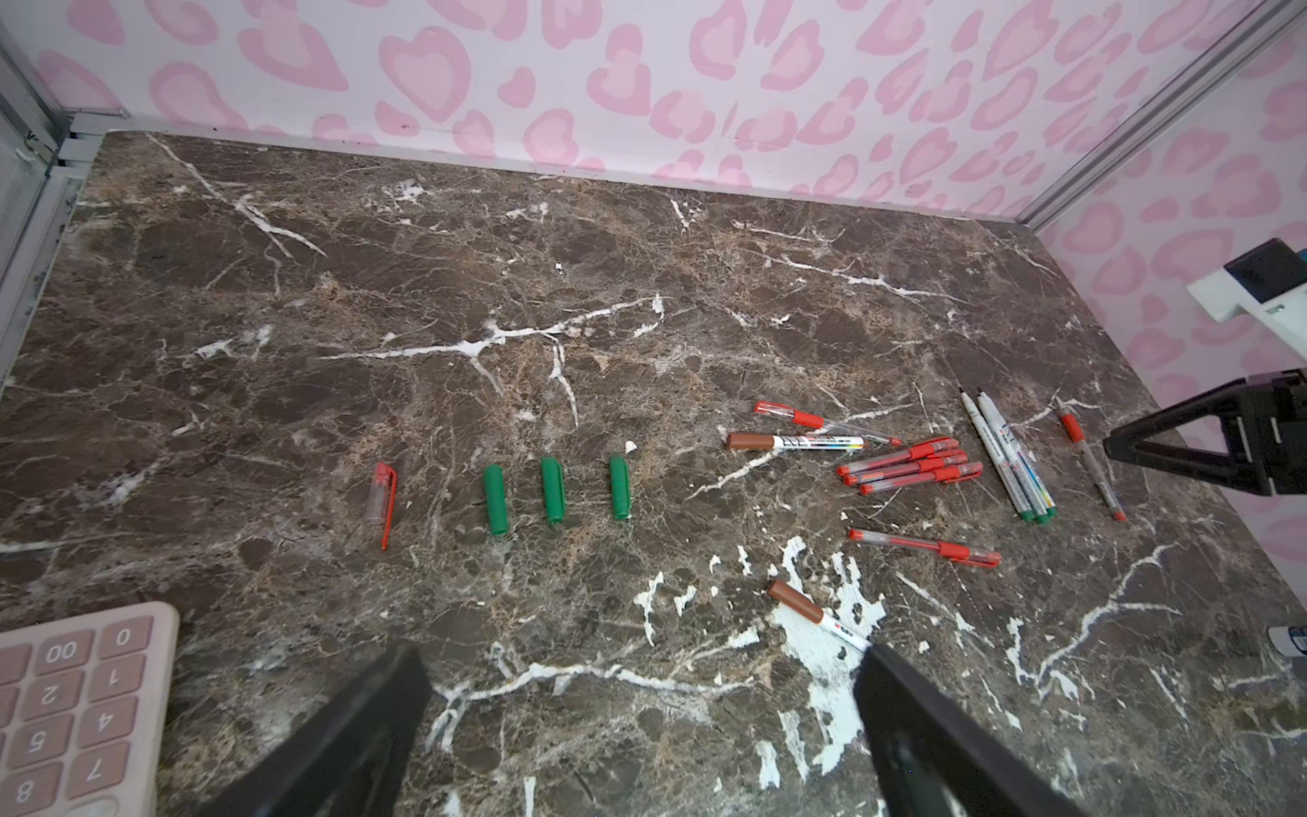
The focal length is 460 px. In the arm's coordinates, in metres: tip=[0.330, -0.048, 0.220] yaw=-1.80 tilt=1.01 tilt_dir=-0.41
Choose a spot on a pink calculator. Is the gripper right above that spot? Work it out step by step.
Pink calculator: pixel (92, 687)
Going straight down, the gripper lands at: (532, 686)
Offset right in the picture ≈ -0.200 m
Offset up in the picture ≈ 0.000 m
Picture right, in the arm's axes = (cos(yaw), sin(yaw)) = (cos(-1.80), sin(-1.80)) = (-0.227, -0.974)
Picture up, in the arm's axes = (-sin(yaw), cos(yaw)) = (0.974, -0.227)
Move = offset right × picture right + offset up × picture up = -0.200 × (-0.227, -0.974) + 0.000 × (0.974, -0.227) = (0.045, 0.195) m
New position = tip + move = (0.330, -0.048) + (0.045, 0.195) = (0.375, 0.147) m
Length of the move = √(0.045² + 0.195²) = 0.200 m
Lined up (within 0.02 m)? 0.200 ≥ 0.02, so no
